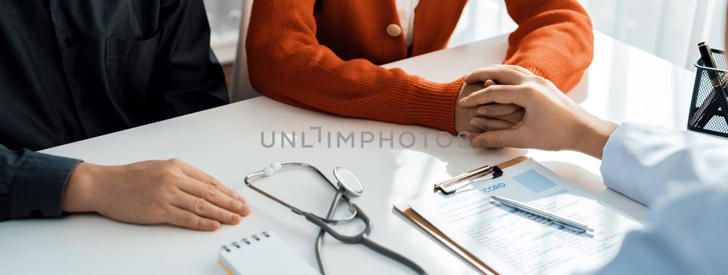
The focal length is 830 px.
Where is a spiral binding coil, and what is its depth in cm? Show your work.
Location: (245, 241)
Edges: (220, 249), (269, 234)
Apparent size = √((269 − 220)² + (249 − 234)²) = 51 px
Actual size ≈ 5.6 cm
Depth = focal length × actual size ÷ apparent size = 830 × 5.6 ÷ 51 = 91.1 cm
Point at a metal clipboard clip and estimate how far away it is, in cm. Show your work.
Location: (468, 179)
Edges: (436, 188), (500, 169)
Apparent size = √((500 − 436)² + (188 − 169)²) = 67 px
Actual size ≈ 8.5 cm
Depth = focal length × actual size ÷ apparent size = 830 × 8.5 ÷ 67 = 105.3 cm
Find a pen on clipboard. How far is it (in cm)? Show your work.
Location: (544, 214)
Edges: (491, 196), (593, 231)
Apparent size = √((593 − 491)² + (231 − 196)²) = 108 px
Actual size ≈ 12.7 cm
Depth = focal length × actual size ÷ apparent size = 830 × 12.7 ÷ 108 = 97.6 cm
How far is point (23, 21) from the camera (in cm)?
121.6
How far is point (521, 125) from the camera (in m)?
1.119
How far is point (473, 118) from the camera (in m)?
1.158
